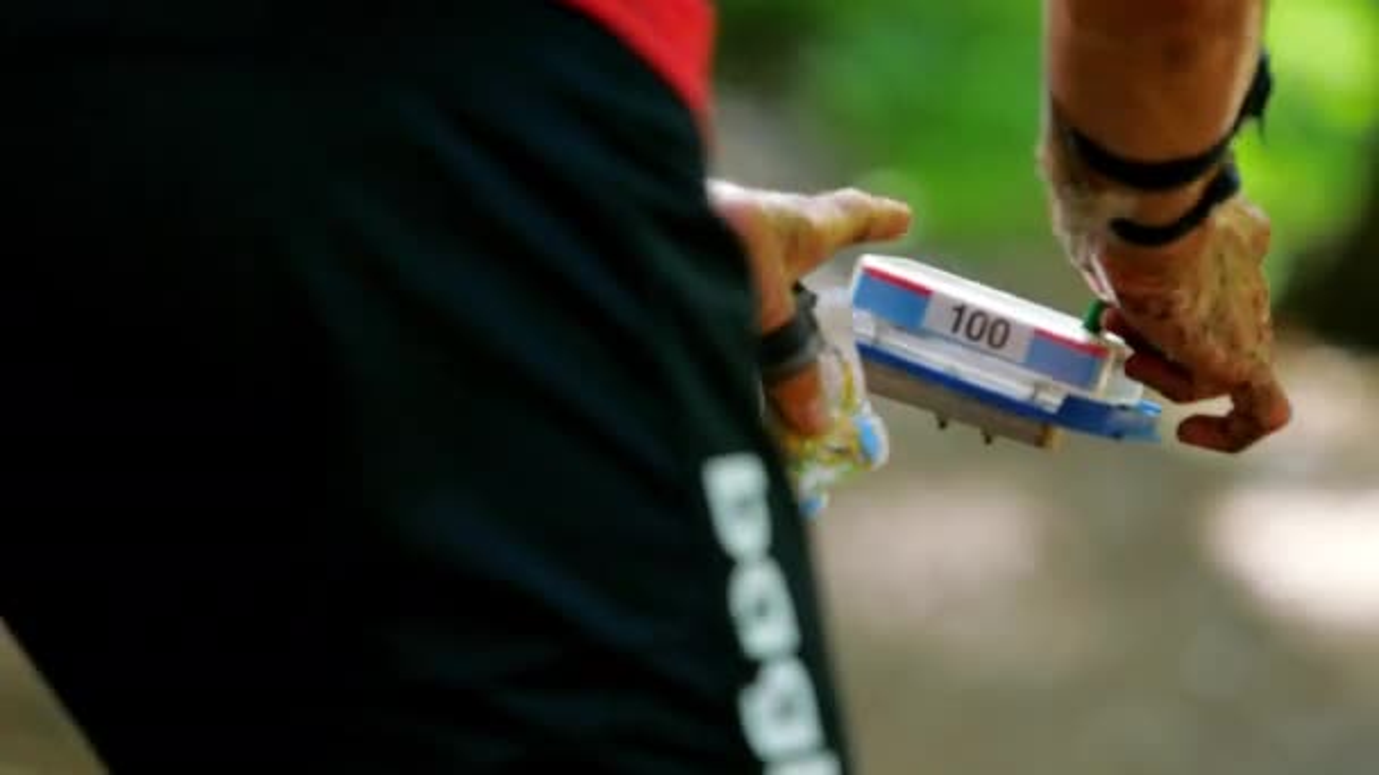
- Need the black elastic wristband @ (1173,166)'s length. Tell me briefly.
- close to 0.08 meters
